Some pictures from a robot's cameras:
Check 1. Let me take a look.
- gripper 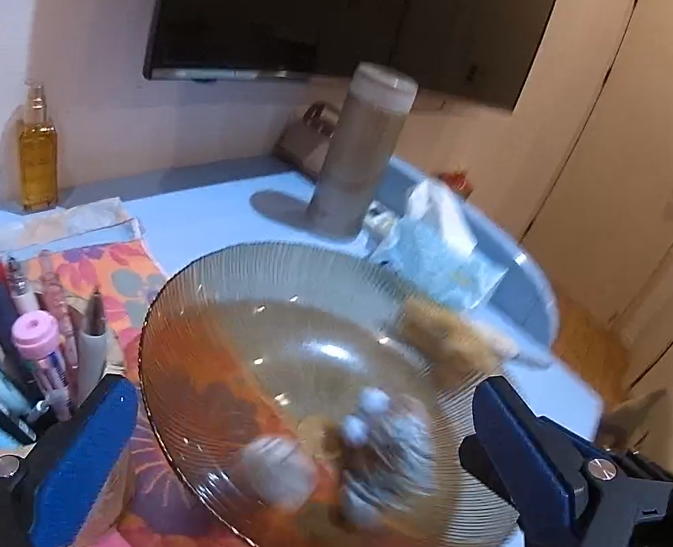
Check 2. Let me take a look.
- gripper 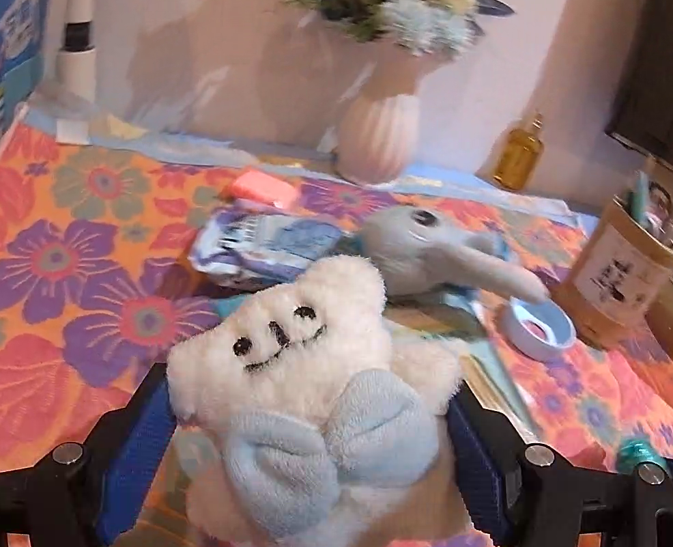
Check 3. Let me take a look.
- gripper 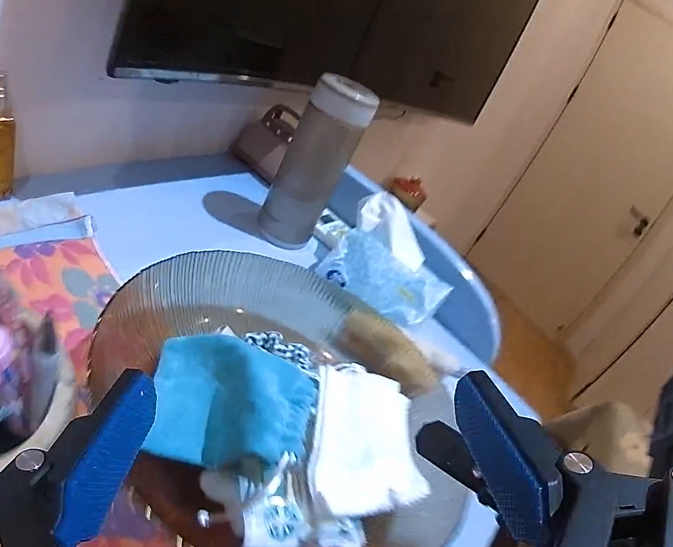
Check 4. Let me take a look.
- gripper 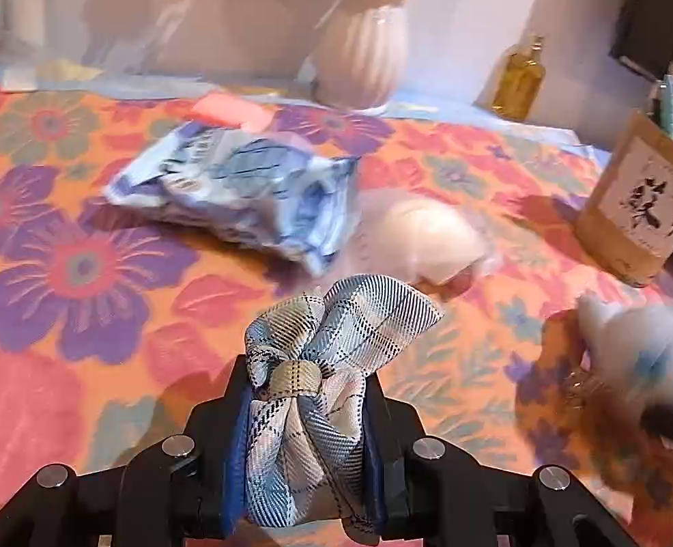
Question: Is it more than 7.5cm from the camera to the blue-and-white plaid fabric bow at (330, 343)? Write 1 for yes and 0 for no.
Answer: 1

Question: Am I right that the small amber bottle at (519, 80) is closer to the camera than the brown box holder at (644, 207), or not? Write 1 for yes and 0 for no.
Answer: 0

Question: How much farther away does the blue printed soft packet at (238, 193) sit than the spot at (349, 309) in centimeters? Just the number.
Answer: 8.1

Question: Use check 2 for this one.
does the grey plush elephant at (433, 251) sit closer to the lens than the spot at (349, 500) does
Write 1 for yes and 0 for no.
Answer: 0

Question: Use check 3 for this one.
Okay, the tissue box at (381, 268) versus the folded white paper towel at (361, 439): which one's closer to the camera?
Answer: folded white paper towel

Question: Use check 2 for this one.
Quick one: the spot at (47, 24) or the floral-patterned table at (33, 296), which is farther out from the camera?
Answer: spot at (47, 24)

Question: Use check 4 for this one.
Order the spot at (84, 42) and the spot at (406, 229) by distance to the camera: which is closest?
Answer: spot at (406, 229)

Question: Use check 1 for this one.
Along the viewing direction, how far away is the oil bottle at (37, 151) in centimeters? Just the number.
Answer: 31.9

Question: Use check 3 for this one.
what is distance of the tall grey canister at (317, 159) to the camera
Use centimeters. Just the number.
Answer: 43.7

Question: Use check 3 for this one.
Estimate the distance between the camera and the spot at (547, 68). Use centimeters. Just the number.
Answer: 153.6

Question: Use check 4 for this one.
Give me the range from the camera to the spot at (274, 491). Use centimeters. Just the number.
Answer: 8.6

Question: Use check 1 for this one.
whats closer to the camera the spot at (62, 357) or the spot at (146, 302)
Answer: spot at (62, 357)

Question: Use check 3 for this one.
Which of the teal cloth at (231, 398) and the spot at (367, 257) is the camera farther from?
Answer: spot at (367, 257)

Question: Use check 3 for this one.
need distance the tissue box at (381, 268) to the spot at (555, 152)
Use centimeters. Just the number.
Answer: 218.6

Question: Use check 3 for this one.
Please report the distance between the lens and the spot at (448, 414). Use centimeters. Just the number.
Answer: 32.8

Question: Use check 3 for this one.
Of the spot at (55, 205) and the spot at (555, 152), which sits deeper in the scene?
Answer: spot at (555, 152)

